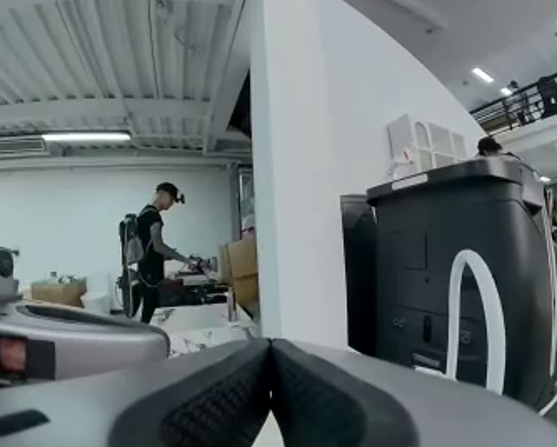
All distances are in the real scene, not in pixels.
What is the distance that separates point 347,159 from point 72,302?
3815 mm

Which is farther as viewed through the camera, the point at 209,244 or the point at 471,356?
the point at 209,244

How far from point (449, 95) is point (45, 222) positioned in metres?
5.921

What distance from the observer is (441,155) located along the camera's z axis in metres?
2.065

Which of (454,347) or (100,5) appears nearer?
(454,347)

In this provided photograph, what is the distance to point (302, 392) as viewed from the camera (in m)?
0.084

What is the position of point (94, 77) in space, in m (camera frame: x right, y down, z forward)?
(-1.869, -1.469, 1.966)

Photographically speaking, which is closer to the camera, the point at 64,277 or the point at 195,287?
the point at 195,287

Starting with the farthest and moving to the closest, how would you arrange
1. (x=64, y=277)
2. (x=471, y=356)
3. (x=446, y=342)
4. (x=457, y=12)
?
(x=457, y=12)
(x=64, y=277)
(x=446, y=342)
(x=471, y=356)

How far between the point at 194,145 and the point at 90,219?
195.0cm

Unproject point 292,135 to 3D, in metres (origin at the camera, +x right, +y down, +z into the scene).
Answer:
(0.046, -0.281, 0.777)

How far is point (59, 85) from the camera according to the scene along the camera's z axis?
1965mm

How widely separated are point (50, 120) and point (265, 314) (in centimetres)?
356.6

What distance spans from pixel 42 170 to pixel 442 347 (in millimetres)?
4872

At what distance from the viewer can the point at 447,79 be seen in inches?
183.88

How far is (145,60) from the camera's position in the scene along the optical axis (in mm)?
1931

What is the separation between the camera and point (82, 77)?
6.390ft

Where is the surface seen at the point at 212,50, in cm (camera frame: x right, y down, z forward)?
(-59.3, -156.1, 194.9)

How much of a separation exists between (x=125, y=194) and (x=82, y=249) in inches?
41.62

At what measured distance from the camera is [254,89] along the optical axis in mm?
906

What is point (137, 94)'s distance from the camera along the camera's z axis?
2.390 meters

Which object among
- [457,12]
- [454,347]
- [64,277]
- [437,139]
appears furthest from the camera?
[457,12]

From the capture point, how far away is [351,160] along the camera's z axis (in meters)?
1.893
